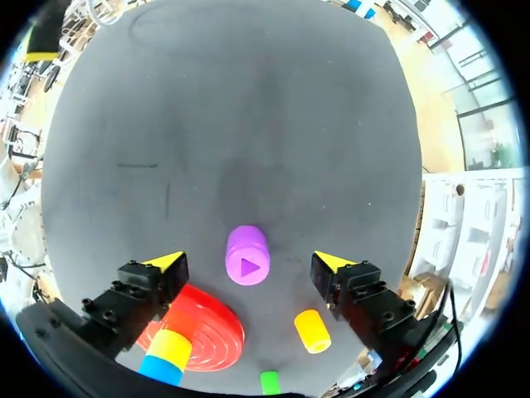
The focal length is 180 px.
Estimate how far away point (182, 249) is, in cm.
15.9
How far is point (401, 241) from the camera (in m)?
0.167
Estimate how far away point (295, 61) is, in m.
0.152
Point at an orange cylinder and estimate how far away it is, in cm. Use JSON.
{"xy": [312, 330], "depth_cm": 13.7}
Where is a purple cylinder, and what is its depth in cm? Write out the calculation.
Location: (247, 254)
Edges: (225, 255), (269, 255)
Apparent size = 269 - 225 = 44 px
True size ≈ 3.0 cm
Distance = focal length * true size / apparent size = 180 * 3.0 / 44 = 12.3 cm
